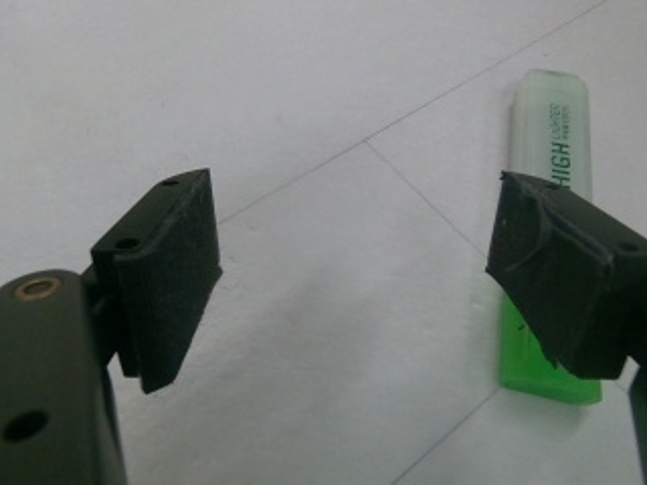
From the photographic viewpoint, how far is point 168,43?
19.6cm

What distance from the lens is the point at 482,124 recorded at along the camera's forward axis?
0.169 metres

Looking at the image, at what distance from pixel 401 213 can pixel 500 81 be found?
0.262 ft

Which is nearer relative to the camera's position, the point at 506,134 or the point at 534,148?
the point at 534,148

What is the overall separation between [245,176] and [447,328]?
0.086 meters

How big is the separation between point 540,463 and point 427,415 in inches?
1.19

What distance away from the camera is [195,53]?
192 mm

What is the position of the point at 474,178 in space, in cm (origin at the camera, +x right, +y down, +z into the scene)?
(5.4, -2.3, 15.7)

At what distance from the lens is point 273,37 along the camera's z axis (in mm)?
197

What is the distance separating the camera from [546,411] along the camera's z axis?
118mm

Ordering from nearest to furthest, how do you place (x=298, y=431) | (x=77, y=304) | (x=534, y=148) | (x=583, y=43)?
(x=77, y=304) < (x=298, y=431) < (x=534, y=148) < (x=583, y=43)

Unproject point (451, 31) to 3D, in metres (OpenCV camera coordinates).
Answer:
(0.058, -0.096, 0.197)

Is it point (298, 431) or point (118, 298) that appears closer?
point (118, 298)

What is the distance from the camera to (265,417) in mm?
118

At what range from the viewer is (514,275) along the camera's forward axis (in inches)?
3.89

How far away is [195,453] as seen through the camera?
4.48 inches

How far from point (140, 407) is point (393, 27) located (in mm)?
183

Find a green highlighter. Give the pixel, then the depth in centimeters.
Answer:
(552,132), 14.7 centimeters
